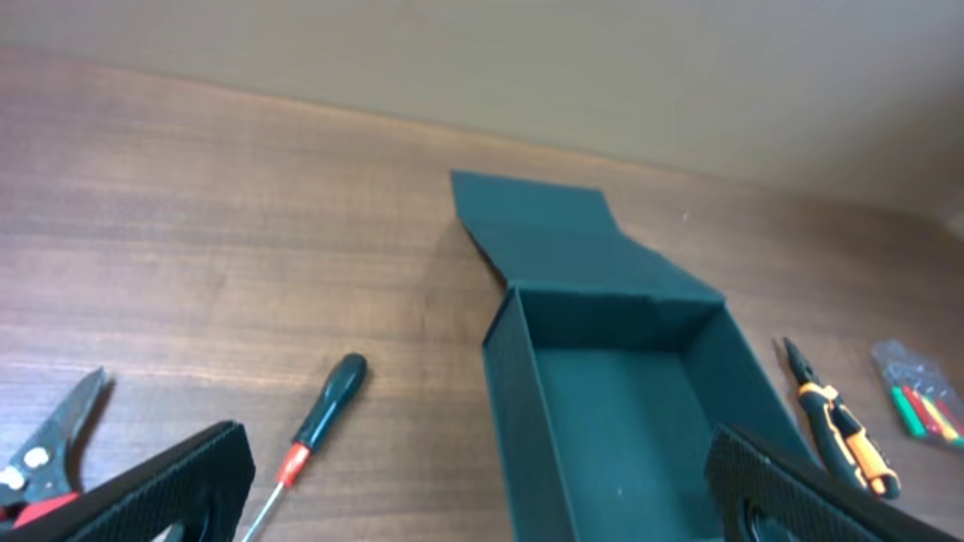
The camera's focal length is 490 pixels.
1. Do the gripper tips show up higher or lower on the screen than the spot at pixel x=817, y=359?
The gripper tips are lower in the picture.
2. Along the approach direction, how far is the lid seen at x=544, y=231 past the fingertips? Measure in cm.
The lid seen at x=544, y=231 is 41.8 cm ahead.
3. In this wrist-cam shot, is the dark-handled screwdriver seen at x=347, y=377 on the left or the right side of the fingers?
Left, no doubt.
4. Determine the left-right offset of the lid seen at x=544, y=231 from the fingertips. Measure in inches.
Something like 2.6 in to the right.
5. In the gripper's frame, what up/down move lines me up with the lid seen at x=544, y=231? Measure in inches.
Move 4.7 in down.
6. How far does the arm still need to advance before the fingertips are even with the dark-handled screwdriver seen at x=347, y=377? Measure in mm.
Roughly 203 mm ahead of the tips.
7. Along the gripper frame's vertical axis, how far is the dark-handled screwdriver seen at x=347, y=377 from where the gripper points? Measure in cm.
Move 14.4 cm down.
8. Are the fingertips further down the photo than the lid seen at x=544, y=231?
Yes.
